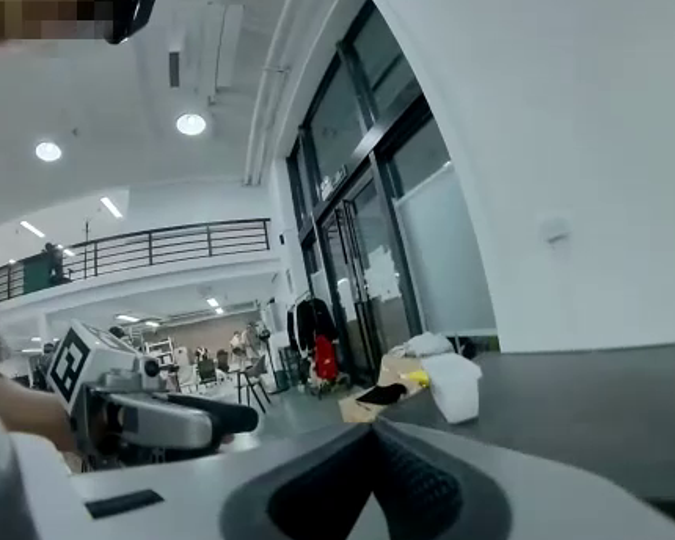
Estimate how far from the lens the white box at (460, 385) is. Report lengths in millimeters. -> around 322 millimeters
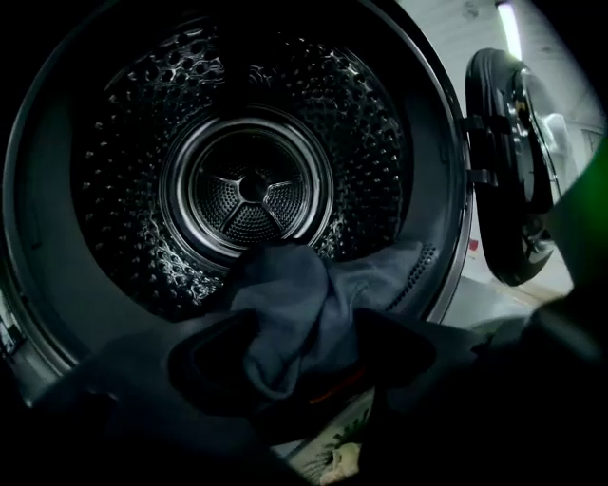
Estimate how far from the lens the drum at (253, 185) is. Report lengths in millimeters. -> around 450 millimeters
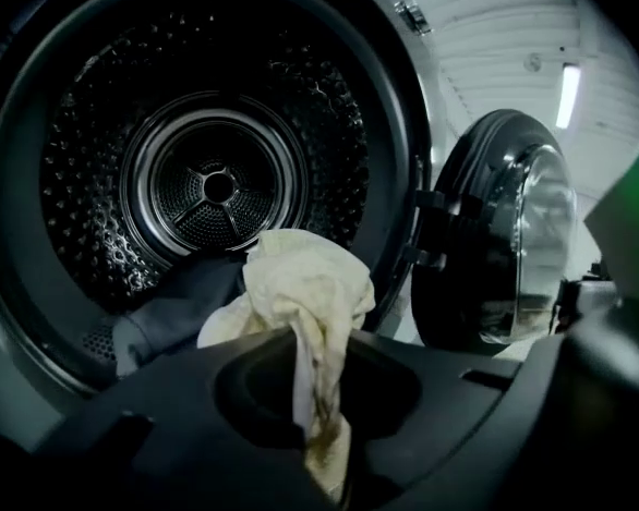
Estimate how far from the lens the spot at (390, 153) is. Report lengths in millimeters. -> around 148 millimeters
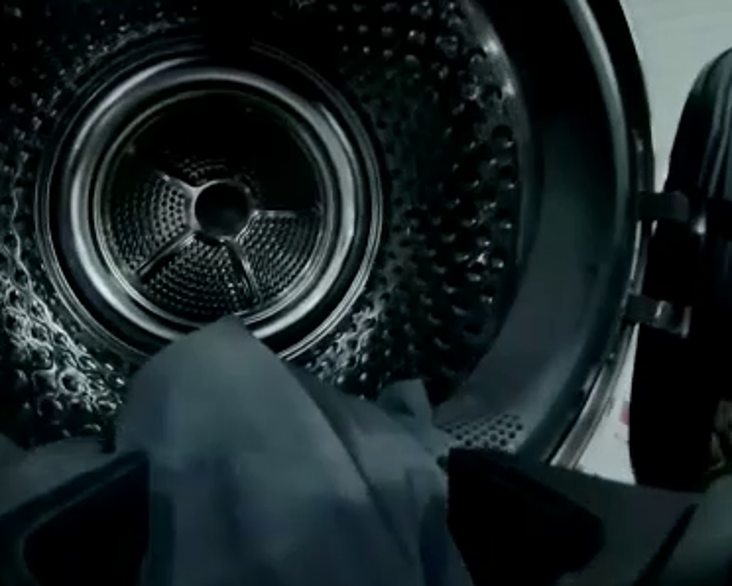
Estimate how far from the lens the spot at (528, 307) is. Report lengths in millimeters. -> around 226 millimeters
